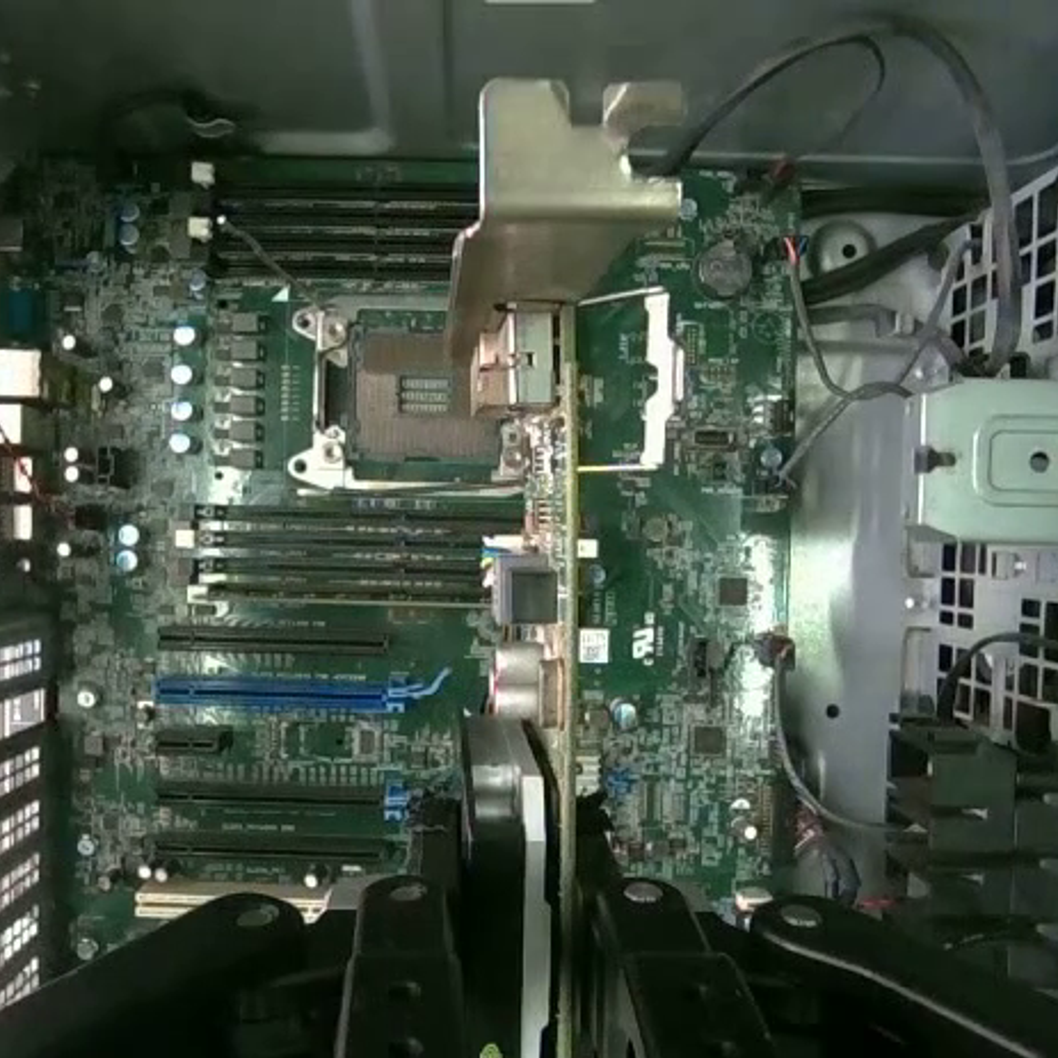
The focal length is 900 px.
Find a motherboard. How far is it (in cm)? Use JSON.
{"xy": [302, 538], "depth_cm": 34.8}
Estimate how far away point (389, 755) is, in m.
0.351
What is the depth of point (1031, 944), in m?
0.275
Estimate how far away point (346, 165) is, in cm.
34.5
